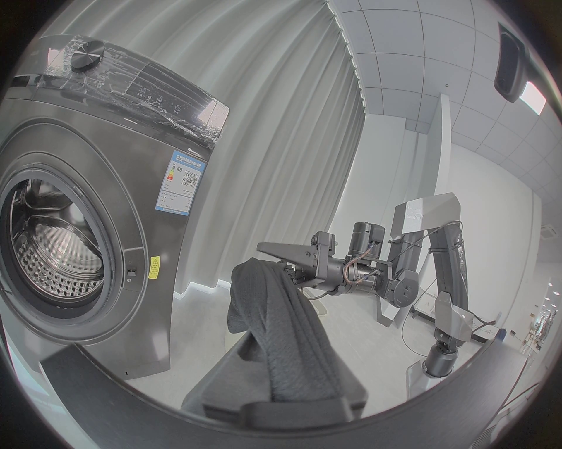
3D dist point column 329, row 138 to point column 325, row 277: 1604 millimetres.
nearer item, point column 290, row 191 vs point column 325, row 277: Point column 325, row 277.
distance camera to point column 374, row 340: 920 millimetres.
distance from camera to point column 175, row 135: 202 millimetres.
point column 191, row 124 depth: 208 millimetres.
